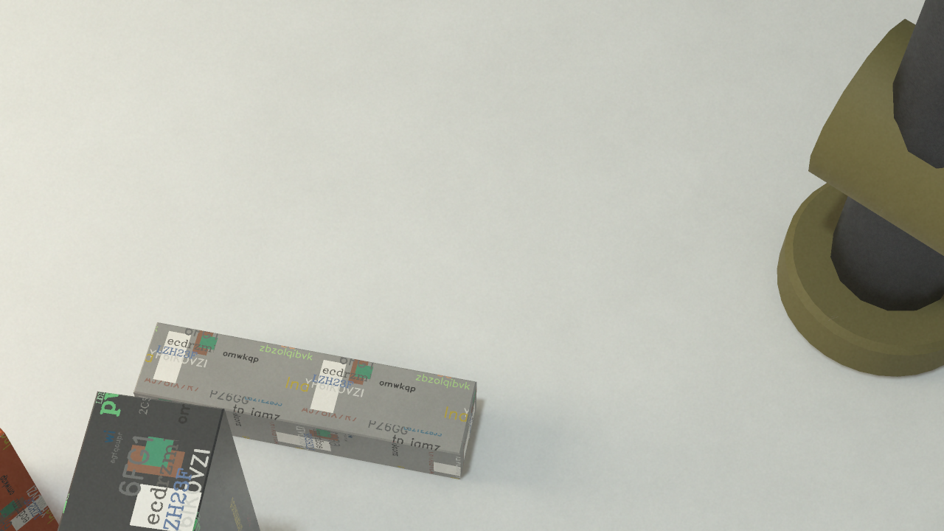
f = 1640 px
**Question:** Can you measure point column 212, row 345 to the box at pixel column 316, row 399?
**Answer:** 6.8 cm

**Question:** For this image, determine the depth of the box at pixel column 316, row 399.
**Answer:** 89.7 cm

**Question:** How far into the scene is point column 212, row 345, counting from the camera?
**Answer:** 91.3 cm

